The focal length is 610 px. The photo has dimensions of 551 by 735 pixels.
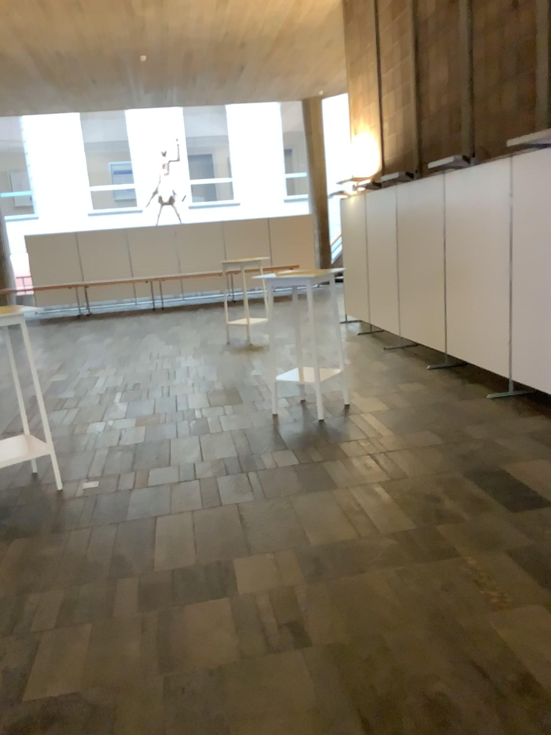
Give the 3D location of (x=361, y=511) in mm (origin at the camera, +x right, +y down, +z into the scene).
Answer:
(458, 786, 3273)

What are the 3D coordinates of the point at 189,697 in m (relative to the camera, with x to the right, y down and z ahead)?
(-0.29, 1.12, 2.04)

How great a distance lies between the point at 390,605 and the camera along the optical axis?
8.01 ft

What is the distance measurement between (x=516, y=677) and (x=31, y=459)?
310 cm

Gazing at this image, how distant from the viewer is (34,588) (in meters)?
2.79

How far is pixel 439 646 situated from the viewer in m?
2.19

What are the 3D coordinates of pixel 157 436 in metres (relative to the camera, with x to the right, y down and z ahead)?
(-0.93, 0.56, 4.77)

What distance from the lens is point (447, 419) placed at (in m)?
4.58

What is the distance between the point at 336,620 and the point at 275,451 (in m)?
1.97

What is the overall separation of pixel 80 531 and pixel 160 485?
646 millimetres

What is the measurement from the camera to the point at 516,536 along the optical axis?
2.87 m

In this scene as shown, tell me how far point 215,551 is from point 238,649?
0.75 meters

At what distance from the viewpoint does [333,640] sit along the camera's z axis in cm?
227

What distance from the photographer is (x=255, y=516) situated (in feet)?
10.9

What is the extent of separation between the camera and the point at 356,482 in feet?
12.0

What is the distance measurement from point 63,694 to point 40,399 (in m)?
2.39

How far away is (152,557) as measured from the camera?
2.97 m

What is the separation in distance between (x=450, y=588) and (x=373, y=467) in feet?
4.43
